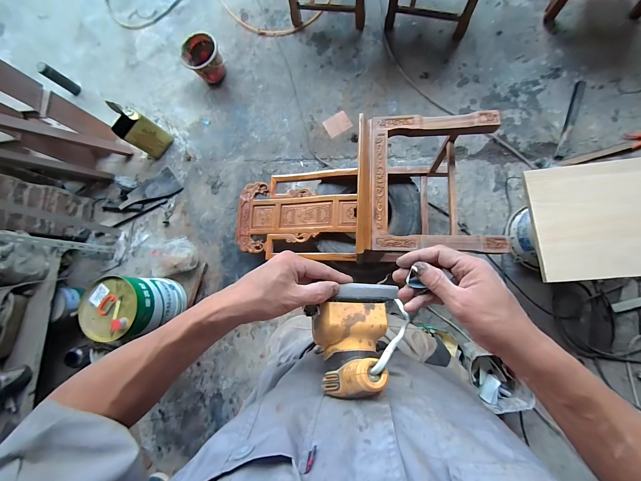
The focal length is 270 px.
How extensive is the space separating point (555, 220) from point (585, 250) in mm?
125

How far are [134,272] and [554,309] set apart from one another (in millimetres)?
2001

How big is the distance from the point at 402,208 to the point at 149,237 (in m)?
1.345

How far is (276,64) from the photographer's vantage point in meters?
1.532

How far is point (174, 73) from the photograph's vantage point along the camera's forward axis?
1.601m

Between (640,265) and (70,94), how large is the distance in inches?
108.43

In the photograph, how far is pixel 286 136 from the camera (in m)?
1.494

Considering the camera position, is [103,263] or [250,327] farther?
[103,263]

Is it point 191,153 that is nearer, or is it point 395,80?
point 395,80

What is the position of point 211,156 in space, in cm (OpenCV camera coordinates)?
(-61.8, -47.7, 155.3)

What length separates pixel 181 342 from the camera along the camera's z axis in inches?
10.99

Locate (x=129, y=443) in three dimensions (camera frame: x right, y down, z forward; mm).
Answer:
(-167, 178, 239)

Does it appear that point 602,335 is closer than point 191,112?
Yes

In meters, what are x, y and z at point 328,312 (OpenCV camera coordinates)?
(0.010, 0.088, 0.331)

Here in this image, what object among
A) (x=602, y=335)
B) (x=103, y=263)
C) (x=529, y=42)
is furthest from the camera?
(x=103, y=263)

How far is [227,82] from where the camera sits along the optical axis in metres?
1.574

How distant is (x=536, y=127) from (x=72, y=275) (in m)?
2.443

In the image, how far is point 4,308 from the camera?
1.166 meters

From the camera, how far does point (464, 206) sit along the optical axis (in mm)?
1281

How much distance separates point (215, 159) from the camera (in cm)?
154.4

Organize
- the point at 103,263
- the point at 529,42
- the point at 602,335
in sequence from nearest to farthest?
the point at 602,335
the point at 529,42
the point at 103,263

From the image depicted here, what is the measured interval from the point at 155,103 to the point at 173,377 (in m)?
1.810

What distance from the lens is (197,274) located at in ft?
4.671
